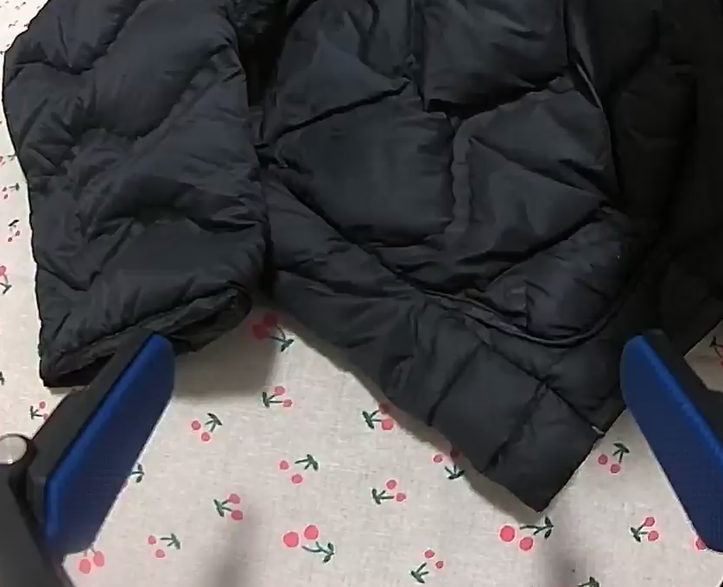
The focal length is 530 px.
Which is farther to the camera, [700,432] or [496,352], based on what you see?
[496,352]

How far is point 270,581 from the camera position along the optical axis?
0.610 feet

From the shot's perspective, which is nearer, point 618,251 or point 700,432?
point 700,432

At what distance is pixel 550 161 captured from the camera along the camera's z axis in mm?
214

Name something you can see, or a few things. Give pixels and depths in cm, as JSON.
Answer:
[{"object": "black quilted puffer jacket", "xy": [442, 91], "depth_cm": 22.8}, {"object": "cherry-print sheet", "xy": [329, 550], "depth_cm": 19.1}]

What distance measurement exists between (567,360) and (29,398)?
0.242 meters

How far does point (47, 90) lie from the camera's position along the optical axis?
268 mm

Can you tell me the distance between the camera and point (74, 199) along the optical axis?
0.242m

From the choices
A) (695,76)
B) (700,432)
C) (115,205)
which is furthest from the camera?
(115,205)

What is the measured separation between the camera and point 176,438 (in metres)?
0.215

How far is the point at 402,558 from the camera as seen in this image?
187mm

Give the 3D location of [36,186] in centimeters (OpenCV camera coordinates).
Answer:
(-18.3, -5.1, 25.5)

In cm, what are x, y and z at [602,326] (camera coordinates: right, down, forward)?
(9.4, 1.6, 19.6)

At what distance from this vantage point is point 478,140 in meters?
0.226

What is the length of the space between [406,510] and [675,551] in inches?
4.41

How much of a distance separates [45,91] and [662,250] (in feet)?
1.137

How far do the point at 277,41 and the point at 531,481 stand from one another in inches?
9.29

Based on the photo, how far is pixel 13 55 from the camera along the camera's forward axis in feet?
0.976
